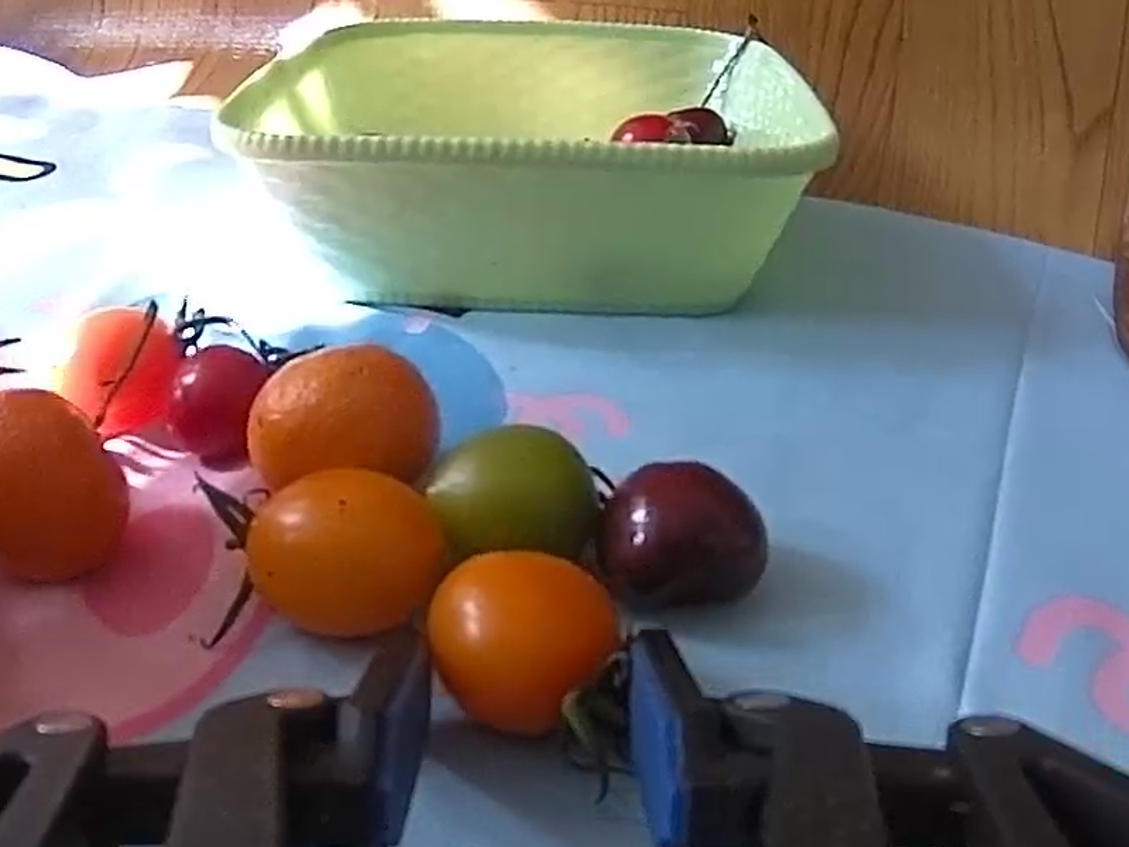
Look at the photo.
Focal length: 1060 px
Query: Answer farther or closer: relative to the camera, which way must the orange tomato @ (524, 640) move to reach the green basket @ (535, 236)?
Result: farther
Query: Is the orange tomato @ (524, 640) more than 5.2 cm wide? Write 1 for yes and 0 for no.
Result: 0
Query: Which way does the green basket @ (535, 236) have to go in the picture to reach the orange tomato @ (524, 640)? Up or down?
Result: down
